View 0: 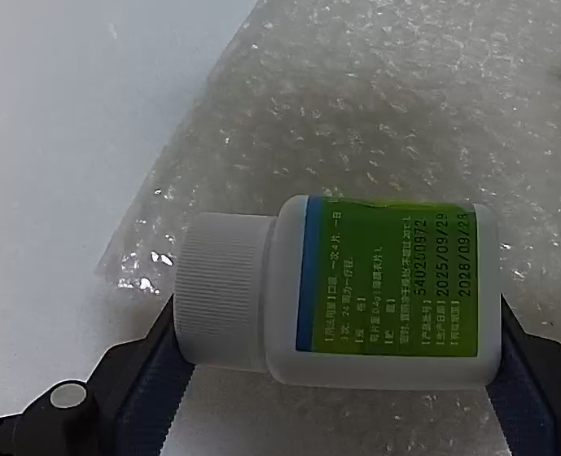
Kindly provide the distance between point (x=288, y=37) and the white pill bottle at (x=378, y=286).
13.7 centimetres.
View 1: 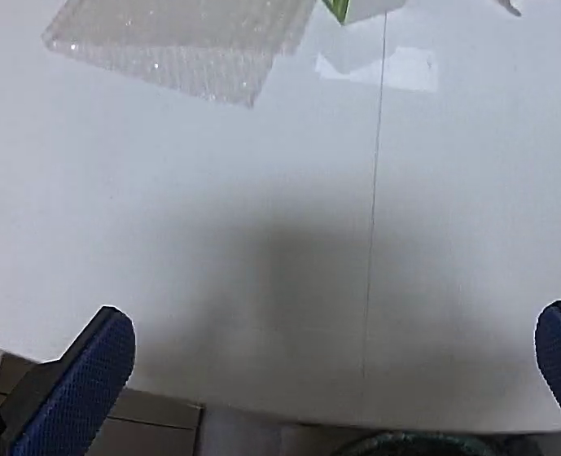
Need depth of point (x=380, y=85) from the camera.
28.4 centimetres.
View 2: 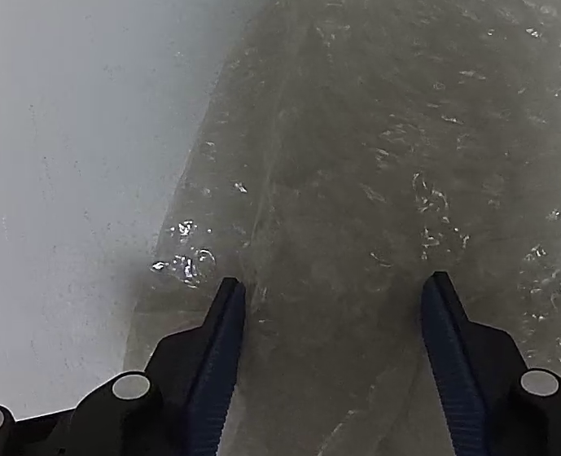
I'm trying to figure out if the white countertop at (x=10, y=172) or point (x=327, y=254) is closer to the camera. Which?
Point (x=327, y=254).
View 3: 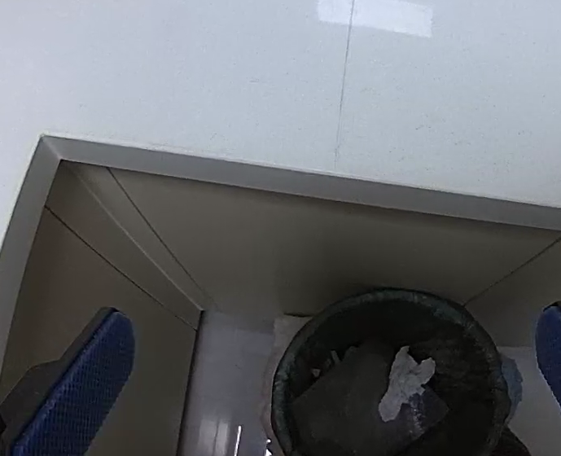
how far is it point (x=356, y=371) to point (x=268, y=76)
51.1 centimetres.
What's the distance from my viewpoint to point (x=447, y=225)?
39.4 centimetres.
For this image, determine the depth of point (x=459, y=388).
64.2 centimetres.
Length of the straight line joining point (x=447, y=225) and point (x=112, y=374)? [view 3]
33.9 centimetres.
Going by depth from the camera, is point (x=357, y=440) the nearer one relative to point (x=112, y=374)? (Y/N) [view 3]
N.
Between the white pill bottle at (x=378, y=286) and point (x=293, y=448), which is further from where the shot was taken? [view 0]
Point (x=293, y=448).
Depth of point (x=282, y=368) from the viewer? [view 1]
22.2 centimetres.
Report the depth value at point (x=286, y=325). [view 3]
88.5 centimetres.
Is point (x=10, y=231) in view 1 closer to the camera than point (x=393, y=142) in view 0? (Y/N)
N.
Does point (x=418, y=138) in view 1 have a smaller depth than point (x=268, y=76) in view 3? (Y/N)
Y.
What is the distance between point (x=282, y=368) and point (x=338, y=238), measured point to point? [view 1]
7.0 centimetres.
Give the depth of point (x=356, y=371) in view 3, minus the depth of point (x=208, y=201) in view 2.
56.6 centimetres.
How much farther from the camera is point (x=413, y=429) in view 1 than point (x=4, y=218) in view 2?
4.9 centimetres.
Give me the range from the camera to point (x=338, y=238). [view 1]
24.6 centimetres.
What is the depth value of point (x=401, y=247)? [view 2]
13.4 centimetres.
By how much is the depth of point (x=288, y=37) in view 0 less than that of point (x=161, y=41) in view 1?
10.8 centimetres.
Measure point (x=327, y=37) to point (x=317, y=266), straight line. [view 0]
13.1 centimetres.
